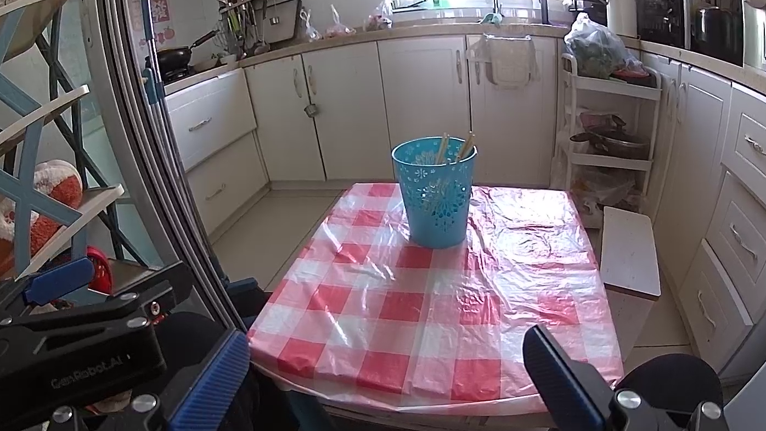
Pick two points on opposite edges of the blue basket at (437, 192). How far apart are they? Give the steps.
Real size ~ 19.5 cm
Opposite edges: (422, 245), (436, 136)
Size in pixels = sqrt((436 - 422)**2 + (245 - 136)**2) = 110 px
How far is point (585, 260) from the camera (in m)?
0.485
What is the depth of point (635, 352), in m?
0.742
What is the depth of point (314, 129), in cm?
157.5
